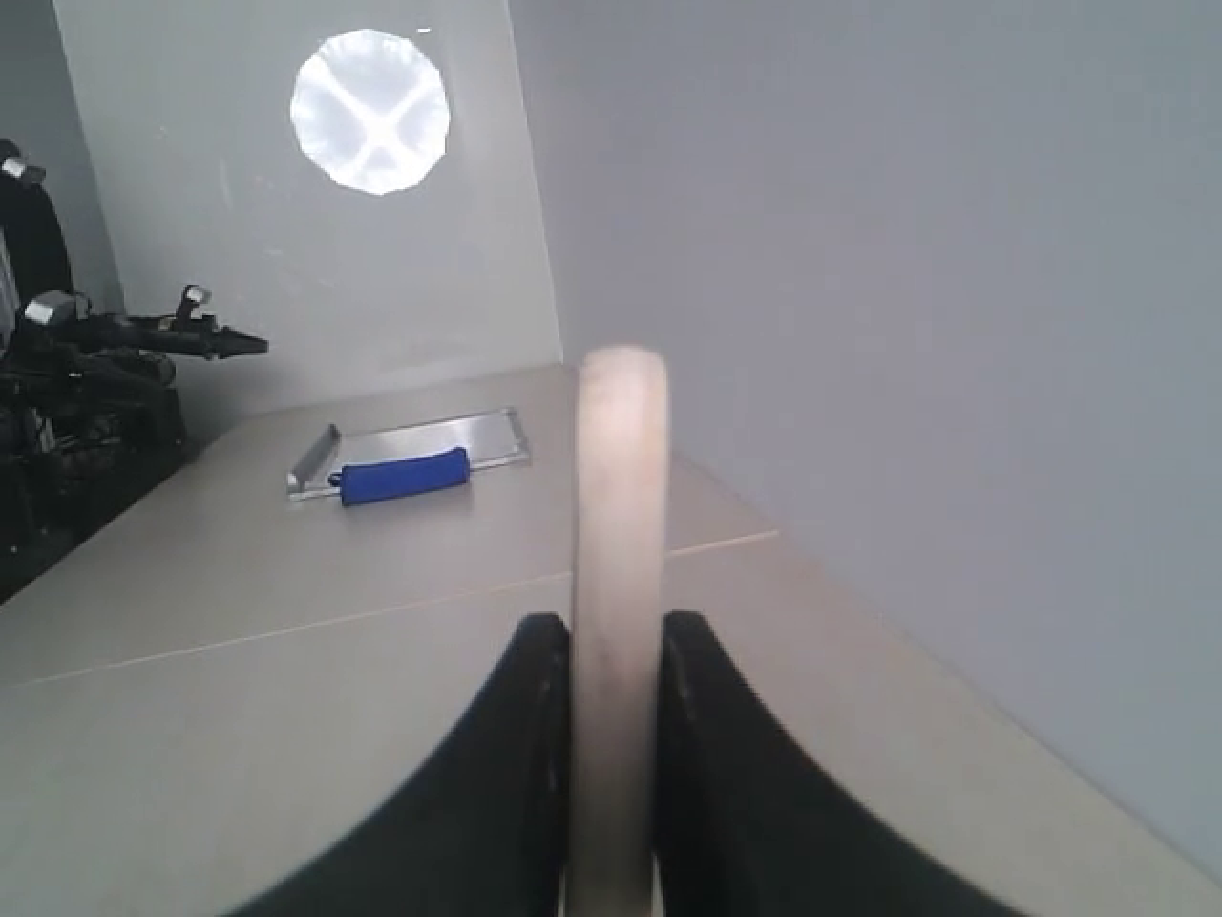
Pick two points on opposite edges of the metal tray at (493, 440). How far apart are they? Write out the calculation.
Real size ≈ 32.6 cm
Opposite edges: (294, 466), (520, 427)
Size in the image = √((520 - 294)² + (466 - 427)²) = 229 px
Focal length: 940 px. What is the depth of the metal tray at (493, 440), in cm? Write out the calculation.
Depth = focal length · real size / size in the image = 940 · 32.6 / 229 = 133.8 cm
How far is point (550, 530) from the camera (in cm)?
89.4
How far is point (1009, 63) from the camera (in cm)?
39.5
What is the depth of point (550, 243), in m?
2.018
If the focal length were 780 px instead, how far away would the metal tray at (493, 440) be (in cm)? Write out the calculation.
Depth = focal length · real size / size in the image = 780 · 32.6 / 229 = 111.0 cm
